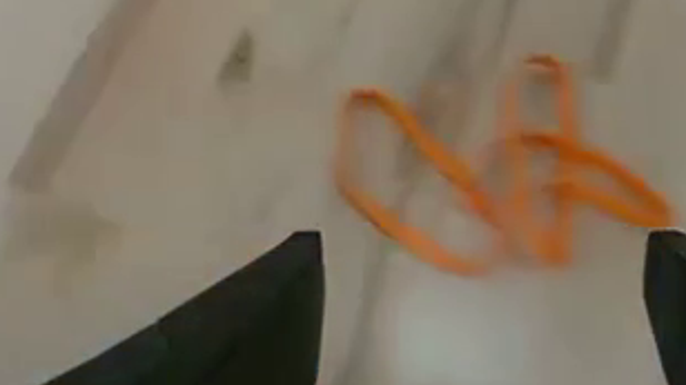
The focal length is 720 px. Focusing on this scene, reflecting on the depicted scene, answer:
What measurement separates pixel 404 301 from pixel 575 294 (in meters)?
0.06

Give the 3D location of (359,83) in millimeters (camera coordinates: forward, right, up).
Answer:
(251, 6, 38)

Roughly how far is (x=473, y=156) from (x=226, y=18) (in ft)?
0.32

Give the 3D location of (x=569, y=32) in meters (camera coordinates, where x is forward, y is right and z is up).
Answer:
(0.262, 0.085, 0.061)

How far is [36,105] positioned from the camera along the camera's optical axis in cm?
24.2

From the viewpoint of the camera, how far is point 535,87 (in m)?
0.26

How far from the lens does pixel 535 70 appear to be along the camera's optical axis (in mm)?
257

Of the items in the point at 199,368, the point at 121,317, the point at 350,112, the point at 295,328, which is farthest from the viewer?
the point at 350,112

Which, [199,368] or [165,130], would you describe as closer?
[199,368]

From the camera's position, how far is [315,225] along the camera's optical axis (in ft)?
0.78

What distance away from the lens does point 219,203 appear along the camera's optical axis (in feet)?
0.78

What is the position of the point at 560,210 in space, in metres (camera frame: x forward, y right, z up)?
(0.244, 0.075, -0.006)

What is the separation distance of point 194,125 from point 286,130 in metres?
0.03

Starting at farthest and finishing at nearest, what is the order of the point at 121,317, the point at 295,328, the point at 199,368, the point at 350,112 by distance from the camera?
1. the point at 350,112
2. the point at 121,317
3. the point at 295,328
4. the point at 199,368

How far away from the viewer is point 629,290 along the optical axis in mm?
238

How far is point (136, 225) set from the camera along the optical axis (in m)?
0.23

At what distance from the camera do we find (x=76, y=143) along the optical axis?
24.0 cm

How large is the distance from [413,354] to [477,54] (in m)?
0.11

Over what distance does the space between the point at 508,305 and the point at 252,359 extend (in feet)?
0.56

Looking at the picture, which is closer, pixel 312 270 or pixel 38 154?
pixel 312 270

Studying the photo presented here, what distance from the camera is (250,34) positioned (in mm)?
253

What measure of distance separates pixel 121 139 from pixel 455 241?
0.373 ft
